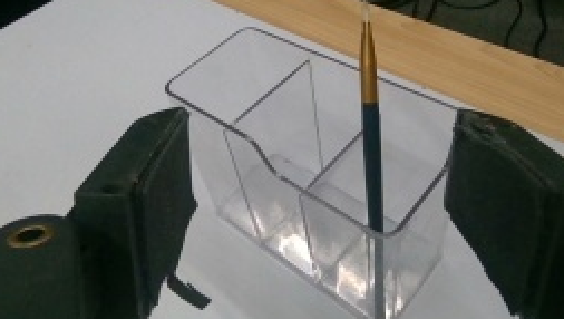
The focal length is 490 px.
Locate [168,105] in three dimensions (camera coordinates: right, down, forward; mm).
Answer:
(-90, -43, 382)

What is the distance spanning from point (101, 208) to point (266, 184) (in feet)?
0.483

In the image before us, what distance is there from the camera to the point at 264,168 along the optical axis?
20.8cm

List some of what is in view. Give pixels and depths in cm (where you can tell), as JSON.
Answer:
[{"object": "brush", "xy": [373, 134], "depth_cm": 21.5}, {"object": "organiser", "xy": [313, 177]}]

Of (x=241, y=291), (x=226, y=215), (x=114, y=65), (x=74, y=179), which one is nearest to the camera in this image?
(x=241, y=291)

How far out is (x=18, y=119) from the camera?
1.300ft

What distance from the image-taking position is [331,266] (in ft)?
0.750

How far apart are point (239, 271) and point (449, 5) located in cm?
156.9

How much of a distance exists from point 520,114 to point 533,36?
51.01 inches

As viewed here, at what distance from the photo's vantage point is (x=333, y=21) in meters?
0.462

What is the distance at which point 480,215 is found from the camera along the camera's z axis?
0.092 m

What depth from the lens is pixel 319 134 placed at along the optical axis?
10.68 inches

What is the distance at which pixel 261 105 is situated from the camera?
224mm

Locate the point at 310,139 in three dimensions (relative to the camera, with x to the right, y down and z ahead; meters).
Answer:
(0.016, -0.012, 0.271)

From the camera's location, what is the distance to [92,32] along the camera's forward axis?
46.9 cm

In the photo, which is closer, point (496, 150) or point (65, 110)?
point (496, 150)

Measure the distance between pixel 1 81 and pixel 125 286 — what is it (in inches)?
17.16

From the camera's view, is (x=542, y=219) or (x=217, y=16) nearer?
(x=542, y=219)
